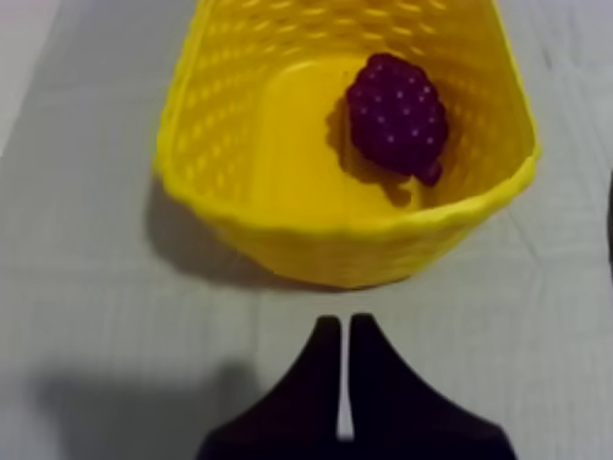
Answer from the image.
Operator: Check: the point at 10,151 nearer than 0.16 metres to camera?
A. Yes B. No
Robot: B
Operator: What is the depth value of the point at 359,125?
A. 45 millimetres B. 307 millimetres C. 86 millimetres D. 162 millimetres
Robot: B
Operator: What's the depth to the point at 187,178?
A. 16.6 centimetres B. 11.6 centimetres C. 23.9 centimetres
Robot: C
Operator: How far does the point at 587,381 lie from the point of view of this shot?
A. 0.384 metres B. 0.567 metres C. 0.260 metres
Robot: C
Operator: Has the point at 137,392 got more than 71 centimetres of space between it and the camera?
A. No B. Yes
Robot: A
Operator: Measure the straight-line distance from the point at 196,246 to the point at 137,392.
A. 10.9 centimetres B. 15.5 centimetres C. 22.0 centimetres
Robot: A
